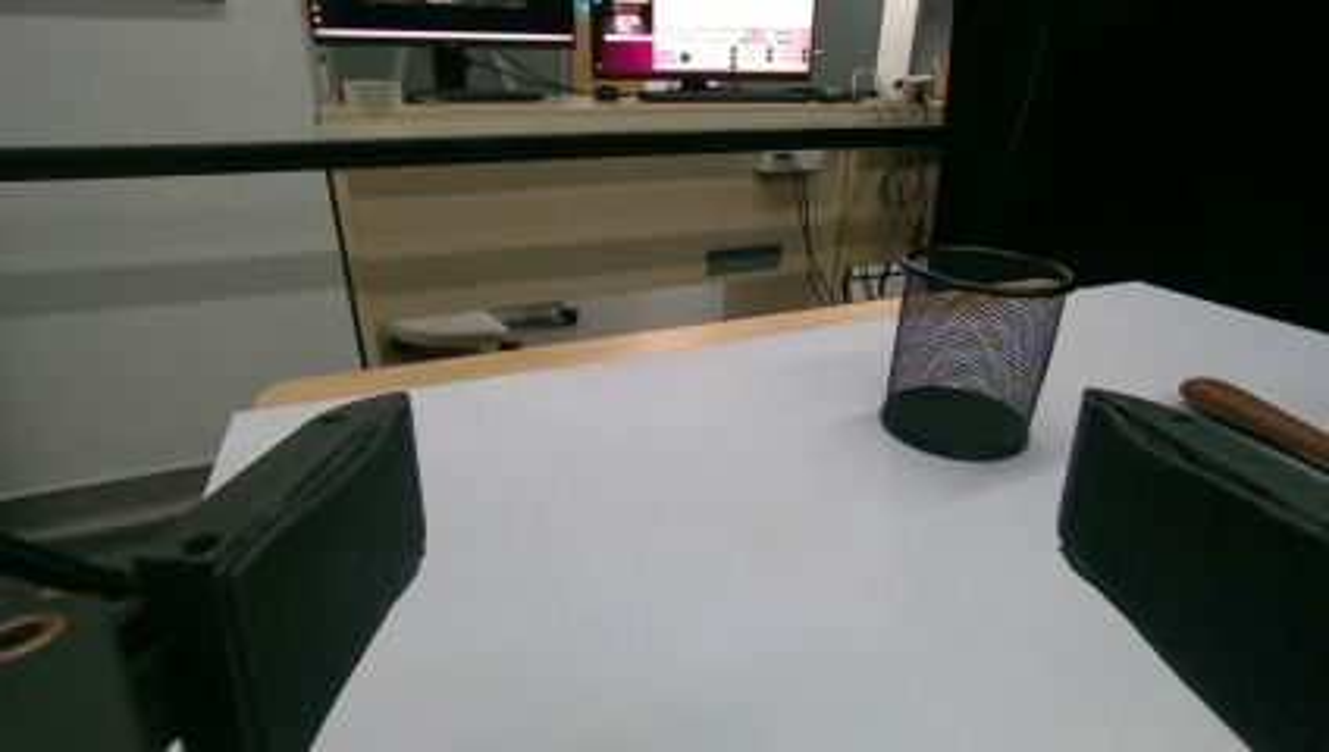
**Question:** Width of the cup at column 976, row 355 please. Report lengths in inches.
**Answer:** Approx. 3.1 in.

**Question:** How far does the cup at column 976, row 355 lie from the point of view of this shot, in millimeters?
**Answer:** Approx. 347 mm.

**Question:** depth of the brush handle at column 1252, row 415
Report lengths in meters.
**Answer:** Approx. 0.391 m.

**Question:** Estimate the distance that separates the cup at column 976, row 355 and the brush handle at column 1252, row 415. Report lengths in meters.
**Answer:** Approx. 0.189 m.

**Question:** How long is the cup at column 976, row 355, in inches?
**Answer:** Approx. 4.9 in.

